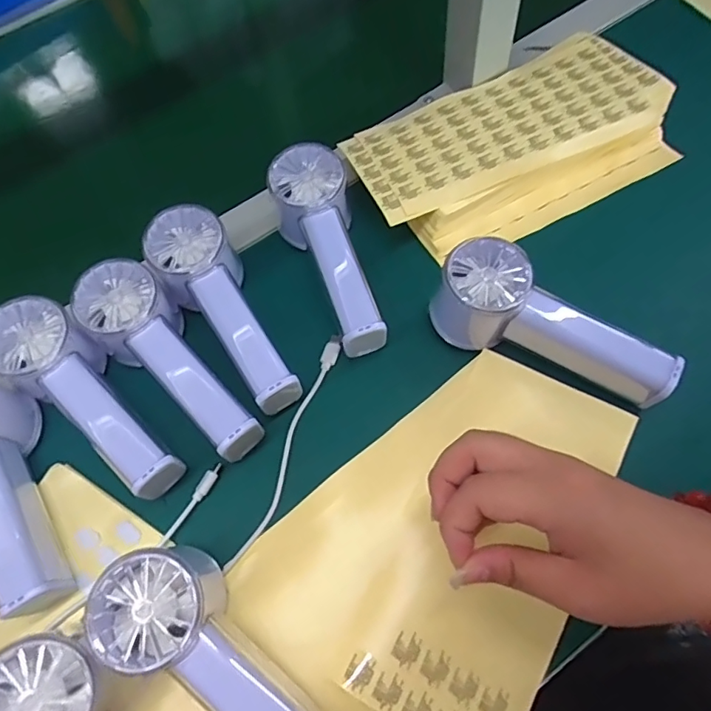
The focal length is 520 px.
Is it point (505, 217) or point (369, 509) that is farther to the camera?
point (505, 217)

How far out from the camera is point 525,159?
393 millimetres

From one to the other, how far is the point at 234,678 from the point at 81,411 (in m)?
0.179

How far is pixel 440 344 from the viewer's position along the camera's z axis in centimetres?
36.8

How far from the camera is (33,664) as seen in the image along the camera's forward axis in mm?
248

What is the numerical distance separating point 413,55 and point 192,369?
0.661 metres

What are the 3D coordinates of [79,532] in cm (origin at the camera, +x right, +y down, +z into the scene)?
(-17.3, 11.1, 33.0)

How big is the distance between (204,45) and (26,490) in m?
0.827

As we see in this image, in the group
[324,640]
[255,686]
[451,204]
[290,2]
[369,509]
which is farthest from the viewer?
[290,2]

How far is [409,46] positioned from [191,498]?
0.746 meters

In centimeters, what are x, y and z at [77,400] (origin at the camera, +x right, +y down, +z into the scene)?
(-17.3, 2.8, 32.7)

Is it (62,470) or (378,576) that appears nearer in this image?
(378,576)

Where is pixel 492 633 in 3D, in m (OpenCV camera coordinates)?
(0.075, 0.152, 0.287)

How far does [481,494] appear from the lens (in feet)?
0.784

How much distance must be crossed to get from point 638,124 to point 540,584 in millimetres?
354

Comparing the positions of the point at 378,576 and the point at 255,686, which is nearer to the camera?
the point at 255,686

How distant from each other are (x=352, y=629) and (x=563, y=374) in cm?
20.2

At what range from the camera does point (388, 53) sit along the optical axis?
0.828 metres

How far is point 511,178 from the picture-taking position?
0.386 m

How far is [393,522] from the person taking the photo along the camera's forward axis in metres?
0.316

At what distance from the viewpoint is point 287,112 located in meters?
0.917

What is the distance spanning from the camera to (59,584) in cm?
29.9

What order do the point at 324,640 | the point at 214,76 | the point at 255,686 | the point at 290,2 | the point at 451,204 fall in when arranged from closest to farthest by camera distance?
the point at 255,686 → the point at 324,640 → the point at 451,204 → the point at 290,2 → the point at 214,76
